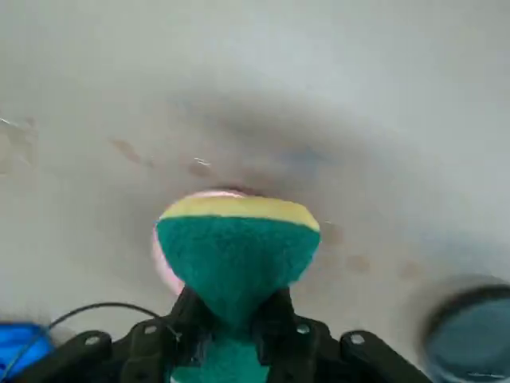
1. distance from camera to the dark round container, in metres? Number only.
0.369
